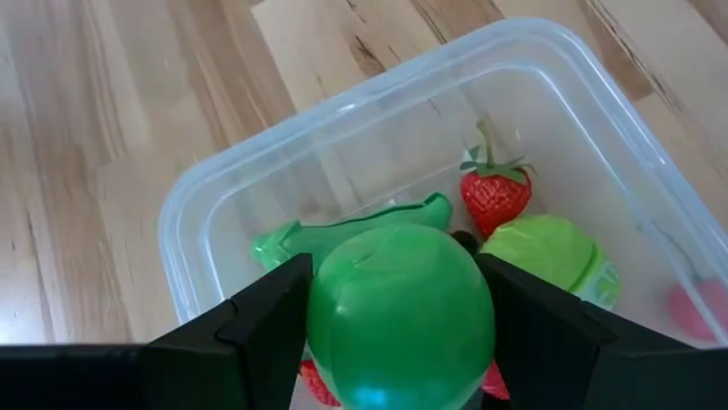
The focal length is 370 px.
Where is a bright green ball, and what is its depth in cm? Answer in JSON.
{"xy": [403, 322], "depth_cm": 7.8}
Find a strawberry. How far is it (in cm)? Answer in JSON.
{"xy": [496, 182], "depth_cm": 16.1}
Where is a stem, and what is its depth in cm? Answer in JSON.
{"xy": [481, 123], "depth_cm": 20.1}
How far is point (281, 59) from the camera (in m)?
0.228
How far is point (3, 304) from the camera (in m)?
0.215
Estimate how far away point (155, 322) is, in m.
0.201
